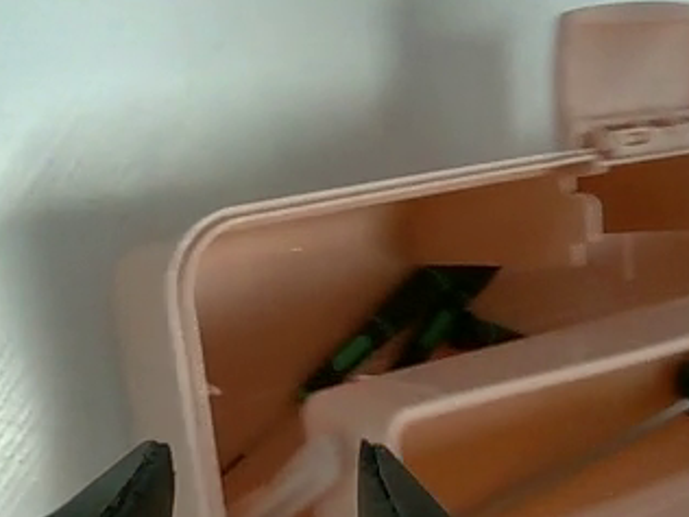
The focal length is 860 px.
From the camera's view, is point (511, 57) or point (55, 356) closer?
point (55, 356)

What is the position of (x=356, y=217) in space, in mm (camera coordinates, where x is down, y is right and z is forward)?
(-17, 5, 385)

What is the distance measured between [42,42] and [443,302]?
0.207 meters

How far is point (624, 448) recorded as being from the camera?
29.7cm

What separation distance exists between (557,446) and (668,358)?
0.059 meters

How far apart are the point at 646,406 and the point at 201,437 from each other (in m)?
0.167

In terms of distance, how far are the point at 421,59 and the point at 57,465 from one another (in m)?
0.238

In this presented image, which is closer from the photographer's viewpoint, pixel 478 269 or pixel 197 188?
pixel 197 188

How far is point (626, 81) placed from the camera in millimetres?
343

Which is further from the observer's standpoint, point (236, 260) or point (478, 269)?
point (478, 269)

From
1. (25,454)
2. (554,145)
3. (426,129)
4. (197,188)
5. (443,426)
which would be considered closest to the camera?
(443,426)

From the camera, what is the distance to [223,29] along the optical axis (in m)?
0.349

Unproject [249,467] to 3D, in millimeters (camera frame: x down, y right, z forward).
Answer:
(89, -41, 356)

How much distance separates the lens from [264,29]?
0.360 m

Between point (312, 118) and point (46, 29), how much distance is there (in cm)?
11.4

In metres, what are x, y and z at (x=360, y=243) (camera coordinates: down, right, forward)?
(-0.006, 0.007, 0.387)

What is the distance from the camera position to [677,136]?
0.350 m

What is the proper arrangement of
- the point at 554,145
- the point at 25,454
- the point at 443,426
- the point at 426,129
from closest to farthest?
the point at 443,426 < the point at 25,454 < the point at 426,129 < the point at 554,145

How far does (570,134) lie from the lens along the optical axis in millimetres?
328

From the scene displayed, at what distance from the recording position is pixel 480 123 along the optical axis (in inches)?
16.71

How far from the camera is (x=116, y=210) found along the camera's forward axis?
326 mm

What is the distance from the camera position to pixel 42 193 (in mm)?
310

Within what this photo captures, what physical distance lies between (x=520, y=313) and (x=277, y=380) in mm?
130
